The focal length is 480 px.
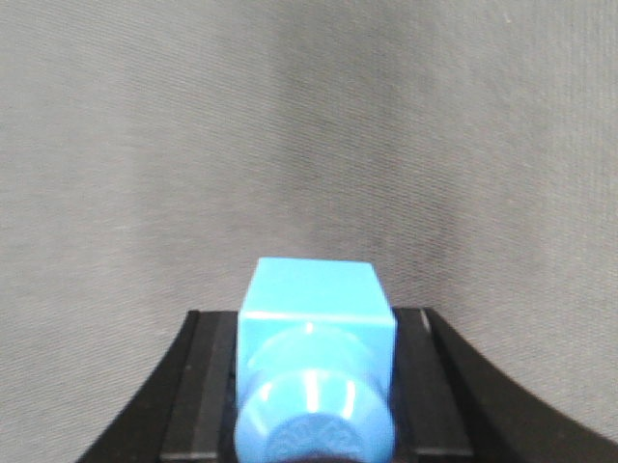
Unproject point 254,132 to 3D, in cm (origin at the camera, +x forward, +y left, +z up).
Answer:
(21.0, 2.4, 3.7)

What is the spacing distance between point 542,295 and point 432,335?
11.7cm

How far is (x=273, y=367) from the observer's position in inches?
3.11

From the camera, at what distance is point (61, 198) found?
0.731 feet

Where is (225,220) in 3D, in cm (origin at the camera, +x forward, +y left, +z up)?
(21.3, 3.7, -0.2)

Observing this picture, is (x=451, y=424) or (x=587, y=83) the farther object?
(x=587, y=83)

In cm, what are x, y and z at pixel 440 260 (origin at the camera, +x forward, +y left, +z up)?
(20.2, -5.6, -1.9)

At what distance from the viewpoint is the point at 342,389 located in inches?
2.97

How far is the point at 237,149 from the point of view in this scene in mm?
211

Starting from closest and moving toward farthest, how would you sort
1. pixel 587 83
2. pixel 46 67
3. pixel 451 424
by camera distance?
1. pixel 451 424
2. pixel 587 83
3. pixel 46 67

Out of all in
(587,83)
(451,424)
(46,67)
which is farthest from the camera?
(46,67)

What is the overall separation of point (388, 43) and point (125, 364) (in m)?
0.185

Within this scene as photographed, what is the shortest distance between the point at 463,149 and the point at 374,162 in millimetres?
37

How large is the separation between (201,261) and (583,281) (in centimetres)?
16.1

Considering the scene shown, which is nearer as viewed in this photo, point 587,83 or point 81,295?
point 587,83

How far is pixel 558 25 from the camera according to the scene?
0.632 feet

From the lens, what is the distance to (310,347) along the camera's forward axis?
0.082 meters

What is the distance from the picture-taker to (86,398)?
22.4 cm

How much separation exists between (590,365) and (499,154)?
93 mm

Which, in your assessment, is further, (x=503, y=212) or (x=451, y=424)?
(x=503, y=212)

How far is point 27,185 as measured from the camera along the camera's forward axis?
22.5cm

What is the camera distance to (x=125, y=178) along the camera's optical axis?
8.59 inches

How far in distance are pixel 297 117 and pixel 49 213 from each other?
0.407 feet
